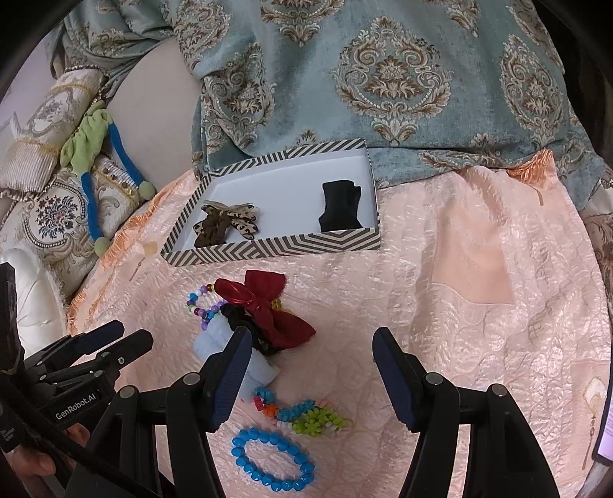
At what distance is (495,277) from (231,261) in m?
0.332

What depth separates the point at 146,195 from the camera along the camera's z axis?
0.701 meters

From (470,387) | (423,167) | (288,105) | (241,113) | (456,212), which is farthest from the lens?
(241,113)

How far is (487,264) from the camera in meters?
0.210

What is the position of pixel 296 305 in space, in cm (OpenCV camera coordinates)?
(-1.3, 3.5, 24.5)

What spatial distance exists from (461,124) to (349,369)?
1.379ft

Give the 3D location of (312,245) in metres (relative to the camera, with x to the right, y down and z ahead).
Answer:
(0.004, -0.030, 0.272)

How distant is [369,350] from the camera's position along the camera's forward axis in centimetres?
19.3

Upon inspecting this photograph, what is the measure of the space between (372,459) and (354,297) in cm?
15.4

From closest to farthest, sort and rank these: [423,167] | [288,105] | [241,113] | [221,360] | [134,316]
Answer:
[221,360] → [134,316] → [423,167] → [288,105] → [241,113]

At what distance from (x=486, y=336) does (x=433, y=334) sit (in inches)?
2.27

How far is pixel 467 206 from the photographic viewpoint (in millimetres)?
259

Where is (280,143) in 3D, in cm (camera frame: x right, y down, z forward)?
(-5.9, -26.9, 44.2)

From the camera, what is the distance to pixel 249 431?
6.27 inches

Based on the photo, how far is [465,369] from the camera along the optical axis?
0.505 feet

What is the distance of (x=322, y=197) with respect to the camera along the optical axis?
343 millimetres

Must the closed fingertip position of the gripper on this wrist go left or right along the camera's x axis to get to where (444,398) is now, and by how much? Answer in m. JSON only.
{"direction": "right", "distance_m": 0.043}

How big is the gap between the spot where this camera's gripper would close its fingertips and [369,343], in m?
0.090

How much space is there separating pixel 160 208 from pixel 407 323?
1.874ft

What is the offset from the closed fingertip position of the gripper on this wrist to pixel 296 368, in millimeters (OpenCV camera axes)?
(-12, 50, 70)

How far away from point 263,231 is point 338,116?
0.258m

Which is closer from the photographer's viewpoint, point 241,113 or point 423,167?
point 423,167

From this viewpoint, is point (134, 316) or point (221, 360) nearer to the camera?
point (221, 360)

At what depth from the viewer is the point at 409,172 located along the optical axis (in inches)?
12.50

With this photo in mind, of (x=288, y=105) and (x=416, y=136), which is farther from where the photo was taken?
(x=288, y=105)

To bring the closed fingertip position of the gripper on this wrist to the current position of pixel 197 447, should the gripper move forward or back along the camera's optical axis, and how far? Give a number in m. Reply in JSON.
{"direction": "back", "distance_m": 0.086}

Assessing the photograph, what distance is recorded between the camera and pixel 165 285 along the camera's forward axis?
323mm
